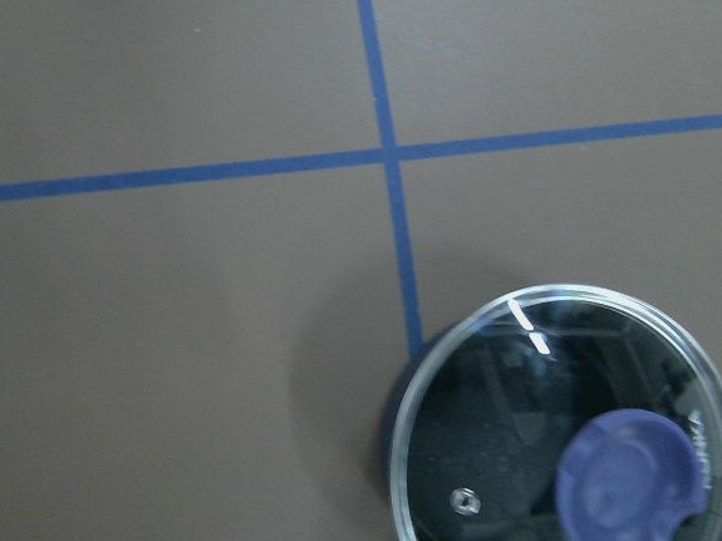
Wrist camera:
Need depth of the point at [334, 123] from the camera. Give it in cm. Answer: 37.2 cm
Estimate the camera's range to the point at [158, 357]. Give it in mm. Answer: 342 mm
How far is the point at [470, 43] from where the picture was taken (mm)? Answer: 390 mm
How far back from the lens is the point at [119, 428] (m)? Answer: 0.334 m
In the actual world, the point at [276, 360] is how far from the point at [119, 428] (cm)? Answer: 9.5 cm
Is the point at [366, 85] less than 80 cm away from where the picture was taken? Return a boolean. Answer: True
